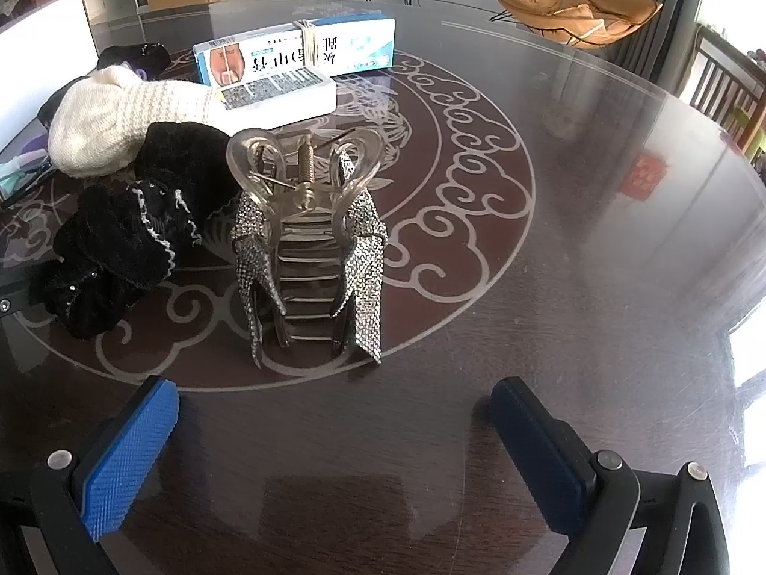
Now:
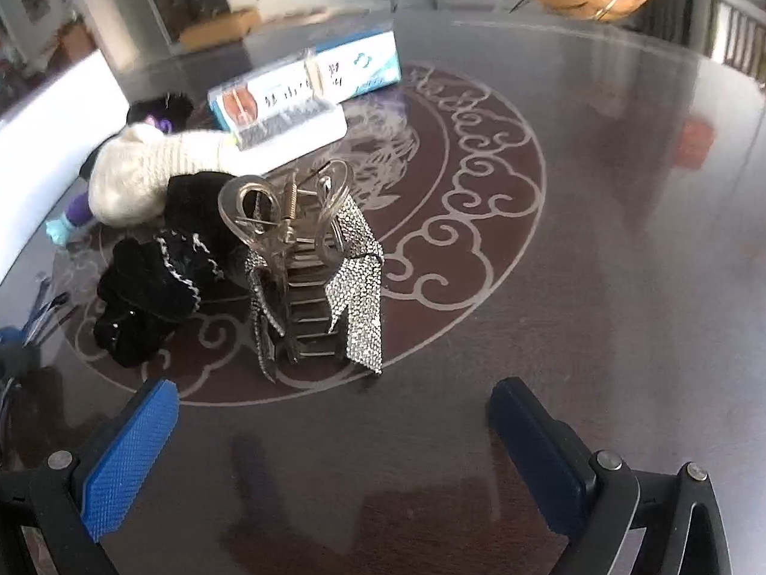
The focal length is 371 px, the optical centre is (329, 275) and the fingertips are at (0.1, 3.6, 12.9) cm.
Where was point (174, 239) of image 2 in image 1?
[152, 193]
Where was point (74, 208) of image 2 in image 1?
[27, 153]
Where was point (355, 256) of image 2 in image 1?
[361, 234]
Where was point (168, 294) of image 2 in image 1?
[144, 255]
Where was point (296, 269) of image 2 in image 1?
[289, 242]
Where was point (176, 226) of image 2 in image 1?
[153, 179]
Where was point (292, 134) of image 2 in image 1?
[279, 101]
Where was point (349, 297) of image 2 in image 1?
[358, 278]
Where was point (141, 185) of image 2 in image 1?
[112, 131]
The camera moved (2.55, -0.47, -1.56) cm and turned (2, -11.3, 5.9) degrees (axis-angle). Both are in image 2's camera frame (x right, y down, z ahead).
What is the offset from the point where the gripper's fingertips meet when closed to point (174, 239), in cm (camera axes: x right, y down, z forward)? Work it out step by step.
In image 1: (152, 193)
Lens distortion: too large to triangulate
Estimated depth ≈ 16.1 cm
Right of the camera ≈ -7.2 cm
Down from the camera ≈ -1.6 cm
Offset = (right, down, depth) − fingertips = (-7.2, -1.6, 16.1) − (0.1, 3.6, 12.9) = (-7.3, -5.2, 3.2) cm
Between the fingers? no
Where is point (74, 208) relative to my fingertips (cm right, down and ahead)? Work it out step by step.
In image 1: (27, 153)
Lens distortion: too large to triangulate
Estimated depth ≈ 24.2 cm
Right of the camera ≈ -20.4 cm
Down from the camera ≈ -5.3 cm
Offset = (right, down, depth) − fingertips = (-20.4, -5.3, 24.2) − (0.1, 3.6, 12.9) = (-20.5, -8.9, 11.3) cm
Between the fingers? no
